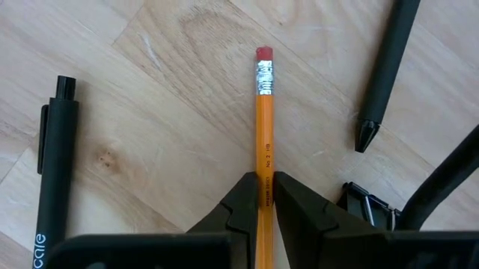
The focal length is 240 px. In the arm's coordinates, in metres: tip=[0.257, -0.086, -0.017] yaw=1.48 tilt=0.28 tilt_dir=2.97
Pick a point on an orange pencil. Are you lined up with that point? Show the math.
Orange pencil: pixel (265, 75)
Spot straight below the gripper: (263, 179)
Offset right in the image ~ 0.000 m
Offset up in the image ~ 0.045 m
Image right, in the arm's axes = (cos(yaw), sin(yaw)) = (cos(1.48), sin(1.48)) = (0.091, 0.996)
Image up, in the arm's axes = (-sin(yaw), cos(yaw)) = (-0.996, 0.091)
Move = offset right * image right + offset up * image up = 0.000 * (0.091, 0.996) + 0.045 * (-0.996, 0.091) = (-0.045, 0.004) m
Target = tip + move = (0.257, -0.086) + (-0.045, 0.004) = (0.212, -0.082) m
Distance to move = sqrt((-0.045)**2 + 0.004**2) = 0.045 m
Lined up (within 0.02 m)? 0.045 >= 0.02, so no
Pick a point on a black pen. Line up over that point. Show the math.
Black pen: pixel (58, 119)
Spot straight below the gripper: (263, 179)
Offset right in the image ~ -0.084 m
Offset up in the image ~ 0.028 m
Image right, in the arm's axes = (cos(yaw), sin(yaw)) = (cos(1.48), sin(1.48)) = (0.091, 0.996)
Image up, in the arm's axes = (-sin(yaw), cos(yaw)) = (-0.996, 0.091)
Move = offset right * image right + offset up * image up = -0.084 * (0.091, 0.996) + 0.028 * (-0.996, 0.091) = (-0.036, -0.081) m
Target = tip + move = (0.257, -0.086) + (-0.036, -0.081) = (0.221, -0.167) m
Distance to move = sqrt((-0.036)**2 + (-0.081)**2) = 0.089 m
Already lined up (within 0.02 m)? 0.089 >= 0.02, so no
